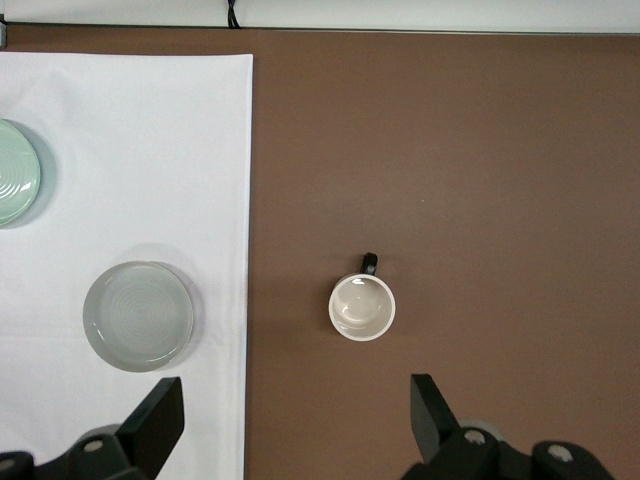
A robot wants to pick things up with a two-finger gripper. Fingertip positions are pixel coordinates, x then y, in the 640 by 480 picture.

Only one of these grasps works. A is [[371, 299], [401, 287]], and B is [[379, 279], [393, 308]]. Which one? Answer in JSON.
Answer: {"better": "A", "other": "too_narrow"}

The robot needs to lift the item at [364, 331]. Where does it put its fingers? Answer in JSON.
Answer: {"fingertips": [[367, 314], [382, 340]]}

